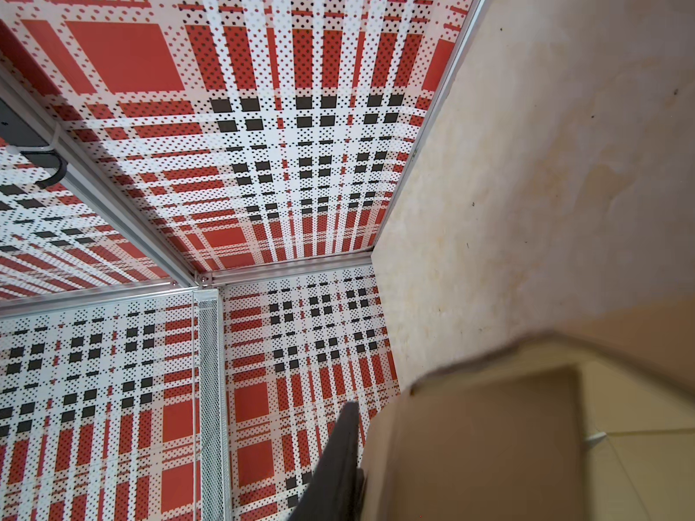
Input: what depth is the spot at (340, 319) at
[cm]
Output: 80.0 cm from the camera.
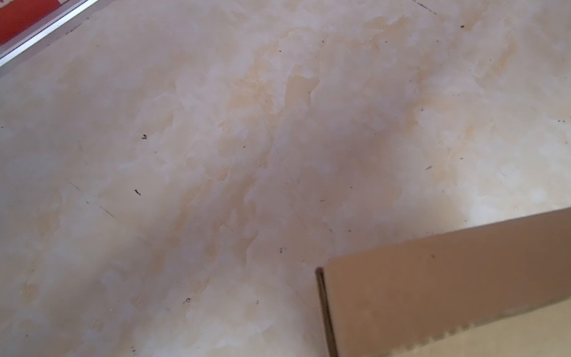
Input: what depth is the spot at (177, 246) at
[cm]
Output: 27.7 cm from the camera.
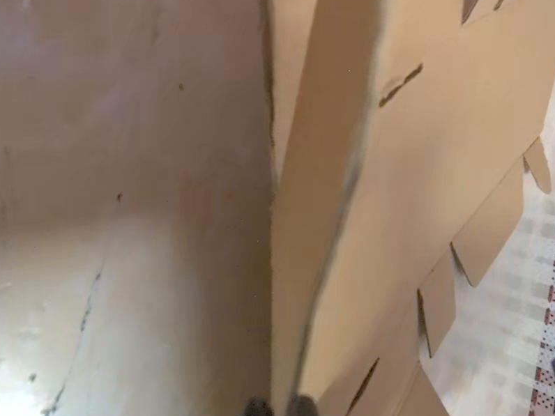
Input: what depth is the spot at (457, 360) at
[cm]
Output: 37.6 cm from the camera.
